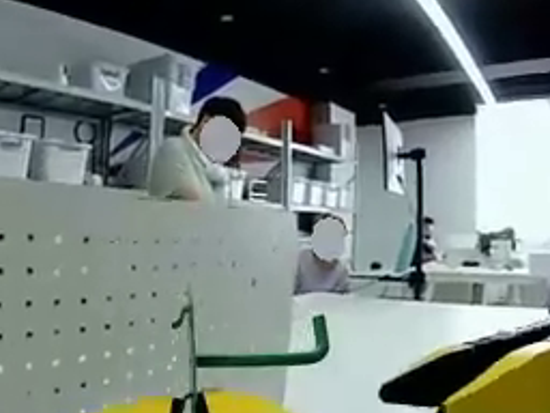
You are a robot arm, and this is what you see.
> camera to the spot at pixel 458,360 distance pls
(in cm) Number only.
17.9
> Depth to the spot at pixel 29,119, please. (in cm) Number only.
267.1
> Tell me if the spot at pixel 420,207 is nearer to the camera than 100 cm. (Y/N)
N.
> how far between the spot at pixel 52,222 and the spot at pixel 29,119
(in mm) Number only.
2825
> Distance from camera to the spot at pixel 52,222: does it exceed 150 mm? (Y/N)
Y.
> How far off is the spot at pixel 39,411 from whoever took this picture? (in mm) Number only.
306
